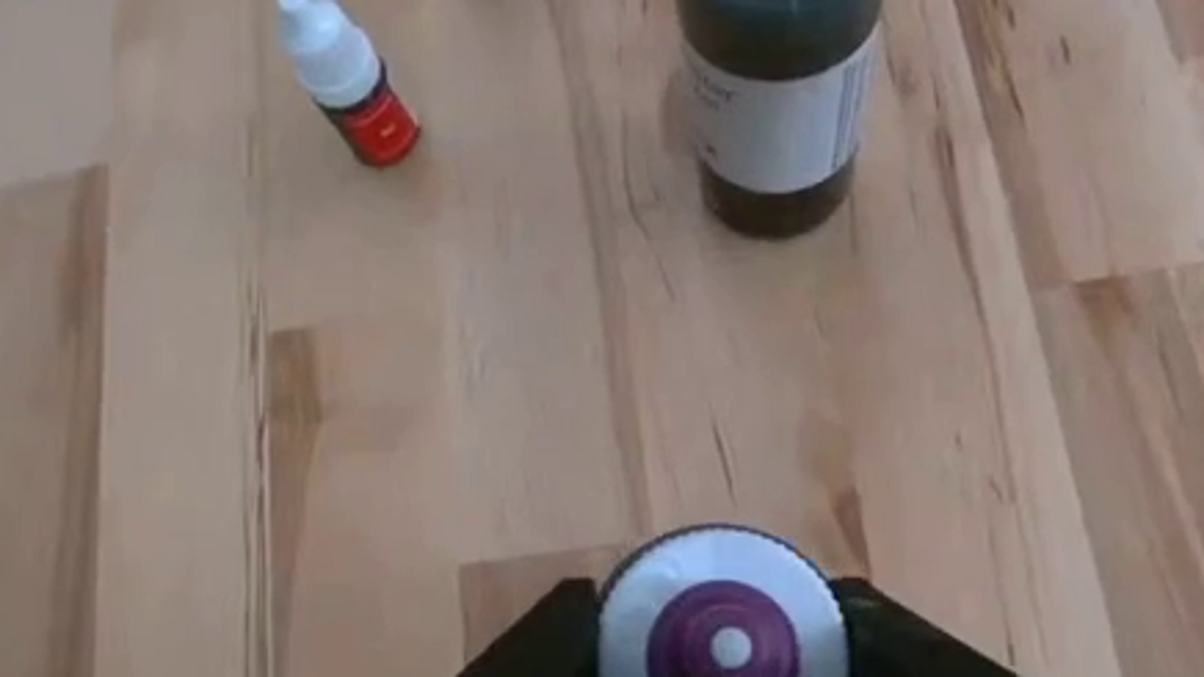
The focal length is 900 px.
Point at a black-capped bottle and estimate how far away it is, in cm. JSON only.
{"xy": [774, 15], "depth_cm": 13.4}
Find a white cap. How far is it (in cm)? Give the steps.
Pixel: (332, 53)
Edge pixels: (292, 59), (354, 28)
Size in the image = sqrt((354 - 292)^2 + (59 - 28)^2) = 69 px
True size: about 1.5 cm
Distance = focal length * true size / size in the image = 900 * 1.5 / 69 = 19.6 cm
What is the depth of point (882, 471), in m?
0.190
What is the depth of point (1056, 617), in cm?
17.8
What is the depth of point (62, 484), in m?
0.217
